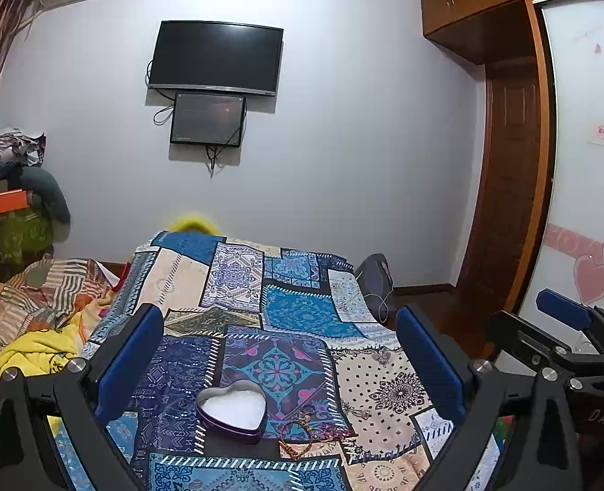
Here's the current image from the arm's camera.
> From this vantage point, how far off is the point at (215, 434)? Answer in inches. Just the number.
11.6
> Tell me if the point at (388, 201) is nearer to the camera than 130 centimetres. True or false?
false
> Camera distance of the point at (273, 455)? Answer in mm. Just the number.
283
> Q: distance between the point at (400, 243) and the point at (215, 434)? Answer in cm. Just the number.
190.1
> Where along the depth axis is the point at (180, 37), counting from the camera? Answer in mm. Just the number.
1123
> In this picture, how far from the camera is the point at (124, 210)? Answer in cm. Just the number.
141.2
